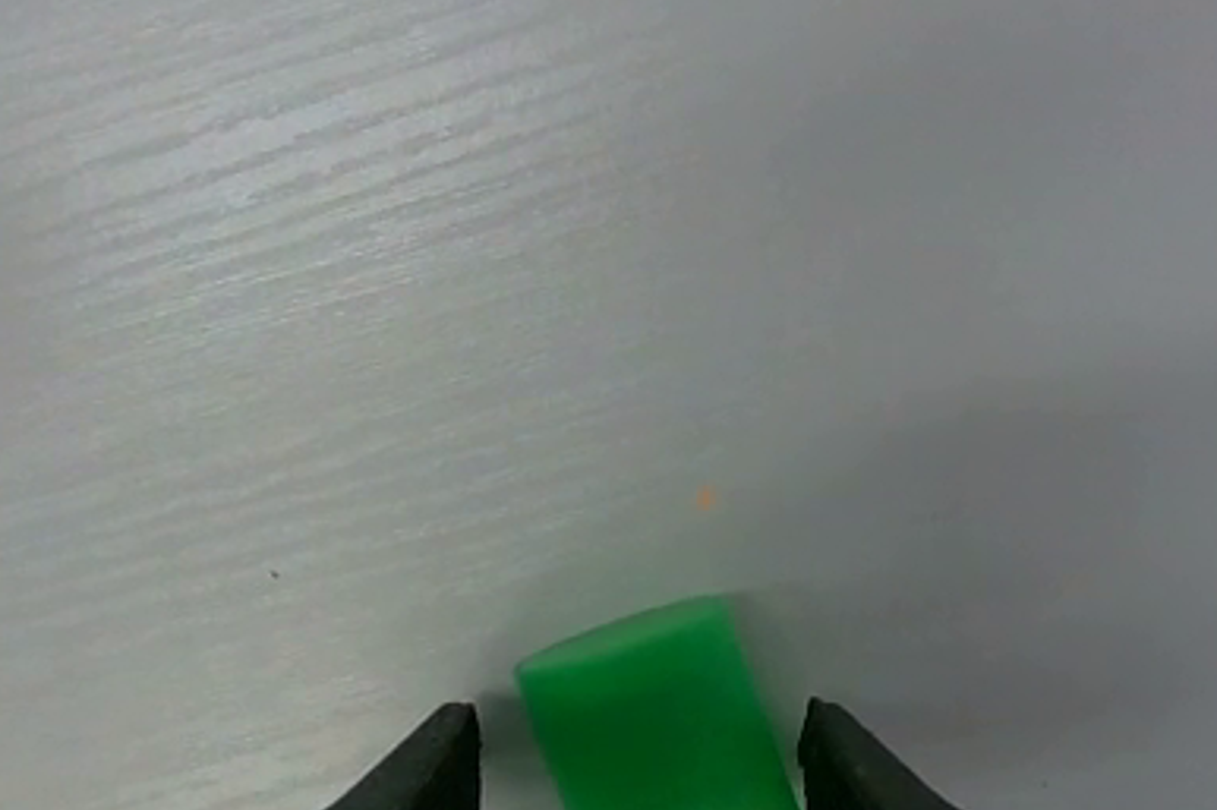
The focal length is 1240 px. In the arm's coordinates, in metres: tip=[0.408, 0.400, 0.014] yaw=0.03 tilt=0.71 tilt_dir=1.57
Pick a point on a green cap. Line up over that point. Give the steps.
Green cap: pixel (654, 732)
Going straight down, the gripper lands at: (637, 749)
Offset right in the picture: about 0.002 m
Offset up in the picture: about 0.004 m
Picture right, in the arm's axes = (cos(yaw), sin(yaw)) = (cos(0.03), sin(0.03)) = (1.000, 0.030)
Picture up, in the arm's axes = (-sin(yaw), cos(yaw)) = (-0.030, 1.000)
Move = offset right * picture right + offset up * picture up = 0.002 * (1.000, 0.030) + 0.004 * (-0.030, 1.000) = (0.002, 0.004) m
New position = tip + move = (0.408, 0.400) + (0.002, 0.004) = (0.410, 0.404) m
Distance to move = sqrt(0.002^2 + 0.004^2) = 0.004 m
Lined up to begin with (within 0.02 m)? 0.004 < 0.02, so yes
